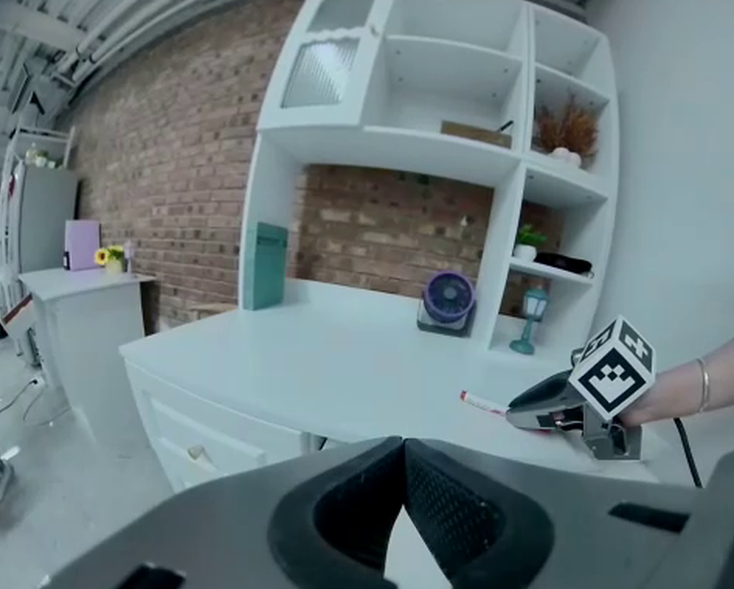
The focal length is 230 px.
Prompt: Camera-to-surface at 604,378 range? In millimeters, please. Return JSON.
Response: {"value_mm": 150}

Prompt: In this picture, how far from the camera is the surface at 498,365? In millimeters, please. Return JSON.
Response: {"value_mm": 462}

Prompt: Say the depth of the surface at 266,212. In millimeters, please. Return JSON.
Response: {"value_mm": 693}

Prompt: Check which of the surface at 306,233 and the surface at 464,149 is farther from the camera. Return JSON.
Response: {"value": "surface at 306,233"}

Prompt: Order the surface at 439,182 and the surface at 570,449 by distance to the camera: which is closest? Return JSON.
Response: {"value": "surface at 570,449"}

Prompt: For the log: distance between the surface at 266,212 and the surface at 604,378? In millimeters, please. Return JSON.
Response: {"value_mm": 833}

